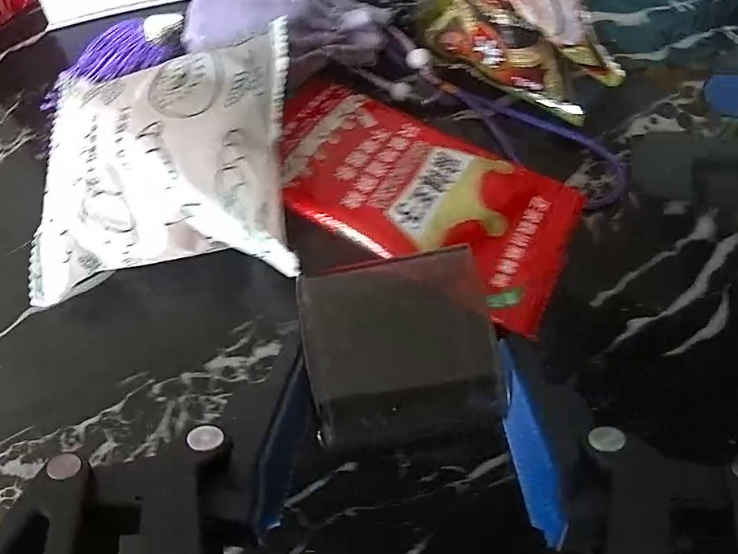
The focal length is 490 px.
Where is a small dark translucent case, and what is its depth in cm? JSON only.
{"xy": [397, 337], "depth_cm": 9.5}
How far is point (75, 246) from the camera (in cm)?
12.2
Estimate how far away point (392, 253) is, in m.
0.151
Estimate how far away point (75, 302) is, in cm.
14.2
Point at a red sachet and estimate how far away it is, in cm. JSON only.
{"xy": [379, 178], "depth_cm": 16.3}
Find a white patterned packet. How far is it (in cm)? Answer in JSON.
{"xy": [165, 159], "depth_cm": 11.6}
